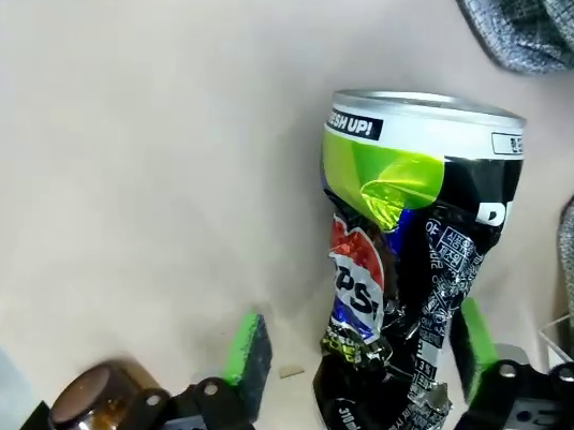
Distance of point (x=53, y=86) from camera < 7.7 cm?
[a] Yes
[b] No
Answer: b
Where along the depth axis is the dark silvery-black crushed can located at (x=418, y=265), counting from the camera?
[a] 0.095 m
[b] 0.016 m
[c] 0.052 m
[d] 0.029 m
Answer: a
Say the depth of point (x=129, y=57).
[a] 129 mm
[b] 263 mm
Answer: a
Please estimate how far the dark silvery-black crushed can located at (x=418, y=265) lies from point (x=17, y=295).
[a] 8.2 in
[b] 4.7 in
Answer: a
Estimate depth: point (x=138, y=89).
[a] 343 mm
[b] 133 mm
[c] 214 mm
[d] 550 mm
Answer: b
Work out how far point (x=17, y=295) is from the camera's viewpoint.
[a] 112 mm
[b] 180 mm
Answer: b
